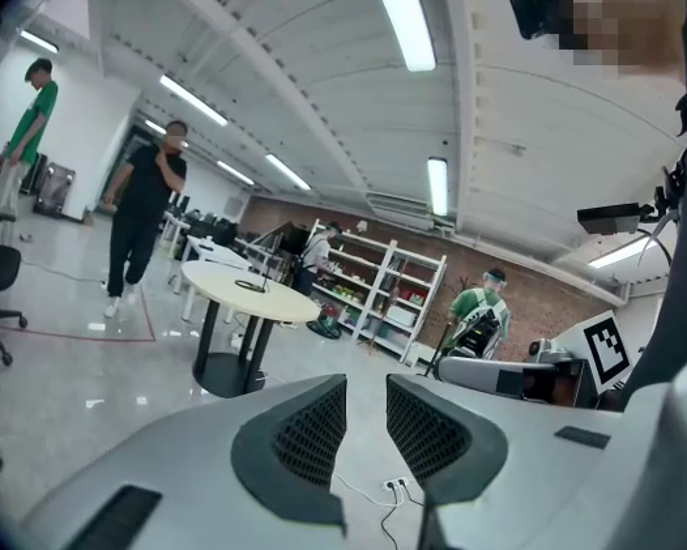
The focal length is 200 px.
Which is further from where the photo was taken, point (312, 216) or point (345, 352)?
point (312, 216)

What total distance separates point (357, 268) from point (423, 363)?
2.324 m

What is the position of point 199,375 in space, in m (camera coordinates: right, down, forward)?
(-1.034, 0.694, 1.143)

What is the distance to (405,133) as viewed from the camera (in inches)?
79.04

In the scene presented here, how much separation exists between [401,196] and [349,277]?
1.849m

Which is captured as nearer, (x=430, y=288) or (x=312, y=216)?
(x=430, y=288)

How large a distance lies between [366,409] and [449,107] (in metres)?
2.936

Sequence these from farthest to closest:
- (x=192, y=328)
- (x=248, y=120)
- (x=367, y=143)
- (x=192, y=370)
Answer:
1. (x=248, y=120)
2. (x=367, y=143)
3. (x=192, y=328)
4. (x=192, y=370)

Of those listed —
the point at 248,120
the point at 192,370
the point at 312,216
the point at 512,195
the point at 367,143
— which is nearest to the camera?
the point at 192,370

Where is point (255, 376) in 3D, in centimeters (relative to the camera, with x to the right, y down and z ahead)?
(-62.7, 70.3, 123.1)

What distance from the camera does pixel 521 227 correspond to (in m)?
2.409

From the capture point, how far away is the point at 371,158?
112.30 inches

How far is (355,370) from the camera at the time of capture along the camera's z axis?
90.20 inches

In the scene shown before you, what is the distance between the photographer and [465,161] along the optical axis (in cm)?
169.7

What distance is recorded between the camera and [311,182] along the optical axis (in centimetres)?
477.6

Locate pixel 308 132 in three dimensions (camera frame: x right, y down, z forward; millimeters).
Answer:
(-591, -2275, 2765)

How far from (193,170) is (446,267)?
7312 millimetres

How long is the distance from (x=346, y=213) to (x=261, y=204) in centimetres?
347.0

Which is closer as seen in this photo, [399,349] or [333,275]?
[399,349]

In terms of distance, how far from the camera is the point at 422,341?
3.559 m

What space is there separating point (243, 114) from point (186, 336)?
11.622ft

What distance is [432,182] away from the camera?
6.924 feet

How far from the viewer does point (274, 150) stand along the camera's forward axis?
148.95 inches
